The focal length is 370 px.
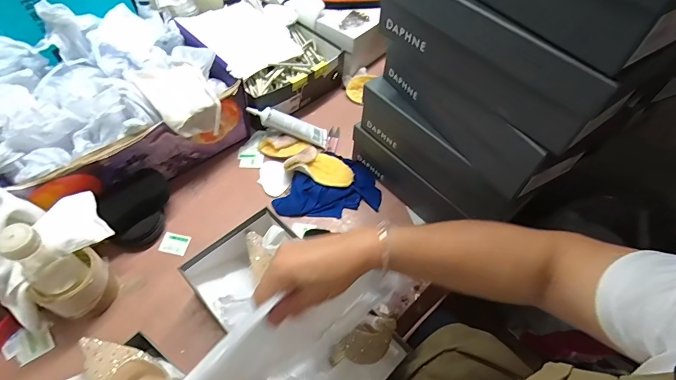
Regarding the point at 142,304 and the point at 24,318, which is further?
the point at 142,304

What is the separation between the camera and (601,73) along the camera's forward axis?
1.049 feet

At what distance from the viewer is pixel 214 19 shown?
2.880ft

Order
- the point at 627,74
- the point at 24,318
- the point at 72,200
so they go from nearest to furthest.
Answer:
the point at 627,74 < the point at 24,318 < the point at 72,200

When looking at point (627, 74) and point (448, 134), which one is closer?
point (627, 74)

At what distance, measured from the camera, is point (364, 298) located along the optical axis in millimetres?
452

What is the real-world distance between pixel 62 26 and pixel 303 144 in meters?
0.45

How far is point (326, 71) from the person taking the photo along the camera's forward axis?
805 mm

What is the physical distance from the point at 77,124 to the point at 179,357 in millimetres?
385

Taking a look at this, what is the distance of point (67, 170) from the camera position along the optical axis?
52.9 centimetres

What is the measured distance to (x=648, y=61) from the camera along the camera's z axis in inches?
13.67

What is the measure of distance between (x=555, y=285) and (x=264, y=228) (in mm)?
394

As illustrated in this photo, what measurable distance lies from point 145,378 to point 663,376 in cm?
52.3

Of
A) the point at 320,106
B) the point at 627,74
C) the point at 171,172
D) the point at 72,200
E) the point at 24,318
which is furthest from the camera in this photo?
the point at 320,106

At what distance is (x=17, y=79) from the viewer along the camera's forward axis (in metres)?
0.58

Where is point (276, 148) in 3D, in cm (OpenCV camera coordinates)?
(-12.3, -8.4, 73.7)

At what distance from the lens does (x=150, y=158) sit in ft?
2.04

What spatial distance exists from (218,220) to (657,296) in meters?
0.58

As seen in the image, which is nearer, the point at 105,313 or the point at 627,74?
the point at 627,74

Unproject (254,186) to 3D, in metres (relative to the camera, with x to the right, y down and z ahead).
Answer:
(-0.160, -0.007, 0.705)

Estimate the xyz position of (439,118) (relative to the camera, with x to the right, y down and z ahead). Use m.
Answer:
(0.144, -0.102, 0.523)

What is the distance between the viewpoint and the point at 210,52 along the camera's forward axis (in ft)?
2.16

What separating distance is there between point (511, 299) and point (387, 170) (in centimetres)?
34.6
